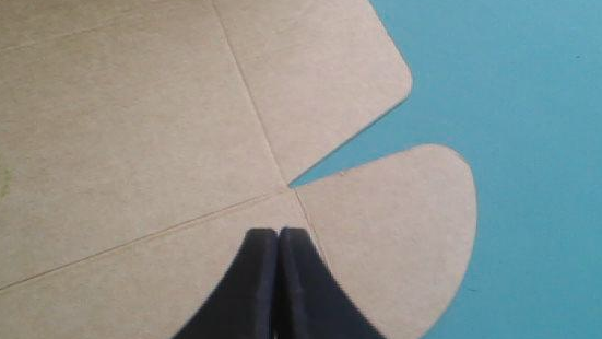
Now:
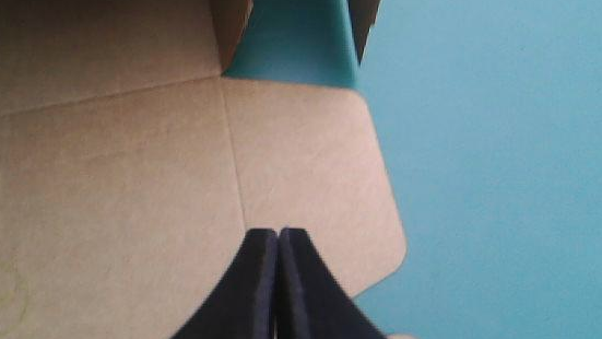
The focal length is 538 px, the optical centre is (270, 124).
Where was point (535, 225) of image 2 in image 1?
[587, 249]
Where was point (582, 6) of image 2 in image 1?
out of view
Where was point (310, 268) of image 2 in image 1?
on the gripper
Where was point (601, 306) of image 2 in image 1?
out of view
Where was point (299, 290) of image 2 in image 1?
on the gripper
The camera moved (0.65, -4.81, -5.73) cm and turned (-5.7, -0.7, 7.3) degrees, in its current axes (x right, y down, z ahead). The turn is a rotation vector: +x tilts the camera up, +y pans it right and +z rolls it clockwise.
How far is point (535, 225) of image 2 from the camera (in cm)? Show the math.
In image 1: (587, 249)
Lens distortion: small
Corrected for the turn = (587, 249) rotated by (5.7, 0.7, -7.3) degrees = (601, 153)
Disparity in y = 153 - 225 = -72 px
Pixels from centre = 153 - 124 = 29 px
Depth = (focal length * move down - pixels from centre * move ahead) / disparity = (538 * (-4.81) - 29 * (-5.73)) / (-72) = (-2587.78 - (-166.17)) / (-72) = -2421.61 / (-72) = 33.6 cm
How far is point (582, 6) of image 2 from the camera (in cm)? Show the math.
In image 1: out of view, so can't triangulate
Depth by eye ~ 39.7 cm
